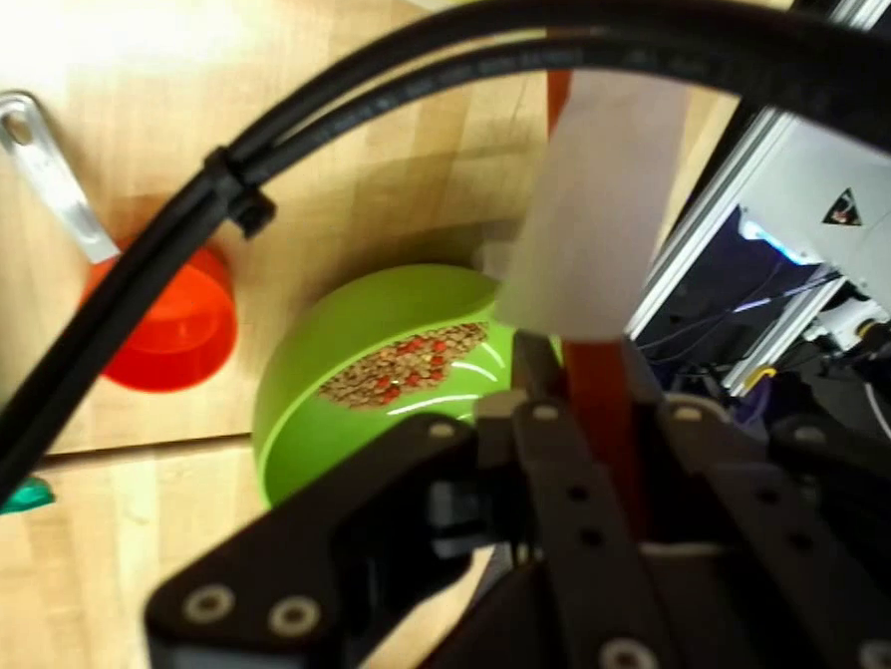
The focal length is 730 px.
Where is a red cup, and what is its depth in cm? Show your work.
Pixel: (173, 353)
Edge pixels: (145, 391), (229, 278)
Apparent span = √((229 − 145)² + (391 − 278)²) = 141 px
Actual span ≈ 7.2 cm
Depth = focal length × actual span ÷ apparent span = 730 × 7.2 ÷ 141 = 37.3 cm
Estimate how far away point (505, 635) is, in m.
0.082
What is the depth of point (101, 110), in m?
0.312
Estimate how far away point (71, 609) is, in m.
0.543
